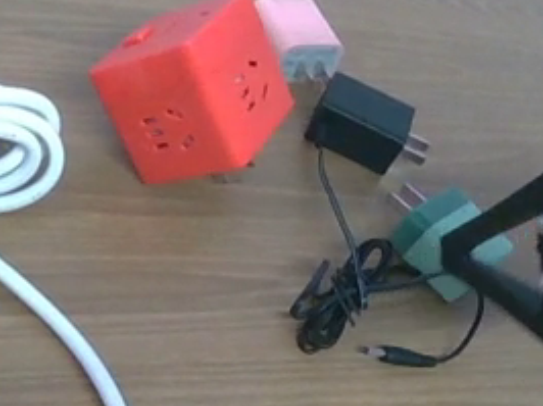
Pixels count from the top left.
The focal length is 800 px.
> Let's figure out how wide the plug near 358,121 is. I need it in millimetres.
37 mm
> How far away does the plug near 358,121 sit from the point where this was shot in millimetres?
410 mm
